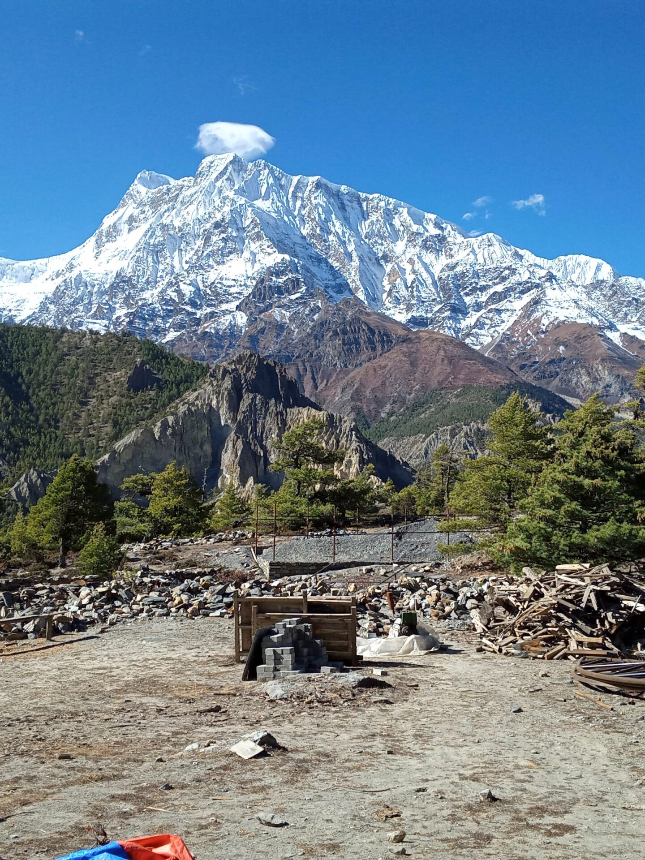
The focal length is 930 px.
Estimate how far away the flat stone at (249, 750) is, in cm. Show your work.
Endpoints: (235, 754), (263, 746)
True size ≈ 29.4 cm
Size in the image = √((263 - 235)² + (754 - 746)²) = 29 px
Depth = focal length · true size / size in the image = 930 · 29.4 / 29 = 942.8 cm
